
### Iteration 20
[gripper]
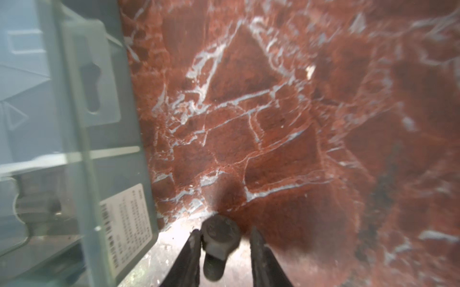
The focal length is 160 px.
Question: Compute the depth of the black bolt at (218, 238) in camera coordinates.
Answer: 8.9 centimeters.


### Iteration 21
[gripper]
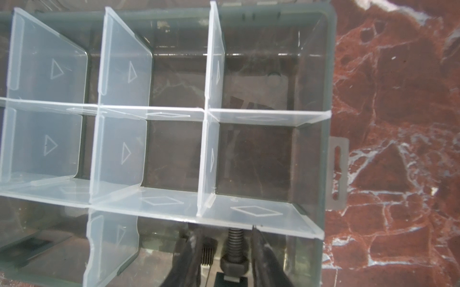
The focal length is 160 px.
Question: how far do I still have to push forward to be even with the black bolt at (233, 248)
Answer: 2.3 centimeters.

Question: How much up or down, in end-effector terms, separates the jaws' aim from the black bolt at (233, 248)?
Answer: 4.7 centimeters down.


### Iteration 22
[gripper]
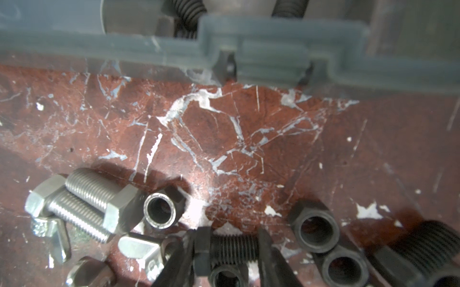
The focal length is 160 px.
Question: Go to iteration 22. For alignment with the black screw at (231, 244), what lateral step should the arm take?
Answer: 0.5 centimeters to the right.

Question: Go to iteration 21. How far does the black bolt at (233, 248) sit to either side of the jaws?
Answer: 1.0 centimeters to the right.

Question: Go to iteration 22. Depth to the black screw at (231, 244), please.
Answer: 9.0 centimeters.

